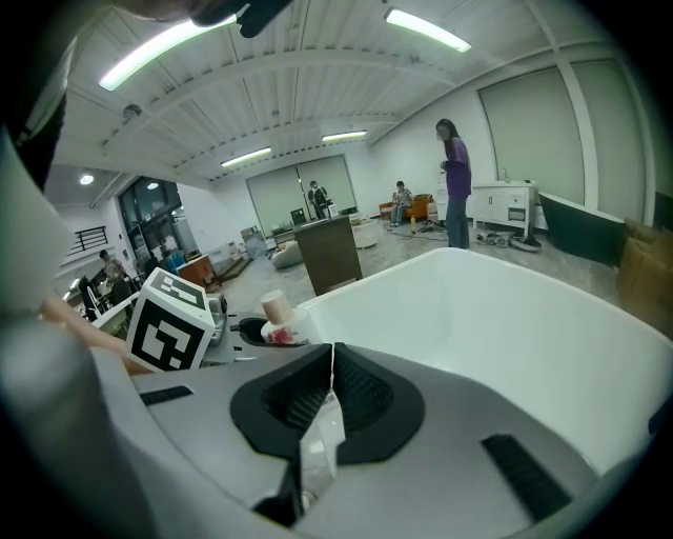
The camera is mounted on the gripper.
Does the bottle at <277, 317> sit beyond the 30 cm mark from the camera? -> No
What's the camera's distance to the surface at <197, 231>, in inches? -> 170.0 in
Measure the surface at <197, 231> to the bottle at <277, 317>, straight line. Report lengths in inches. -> 251.2 in
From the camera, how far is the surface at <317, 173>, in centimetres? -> 455.7 cm
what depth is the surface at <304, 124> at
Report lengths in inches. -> 108.8 in
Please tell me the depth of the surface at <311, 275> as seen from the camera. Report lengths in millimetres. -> 1350 mm
